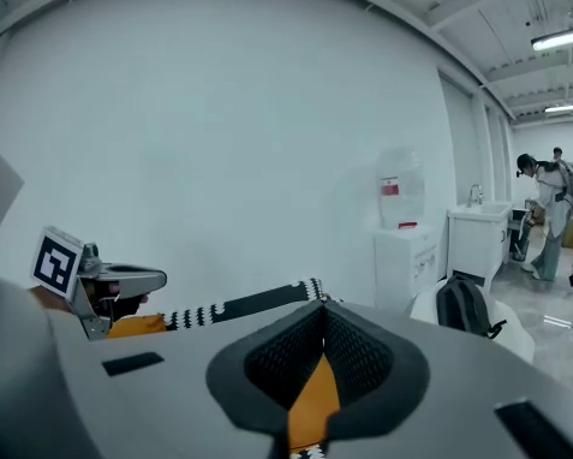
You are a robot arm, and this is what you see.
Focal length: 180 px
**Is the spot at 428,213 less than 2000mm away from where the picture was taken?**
yes

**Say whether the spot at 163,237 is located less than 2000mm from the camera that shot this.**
yes

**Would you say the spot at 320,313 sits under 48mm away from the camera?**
no

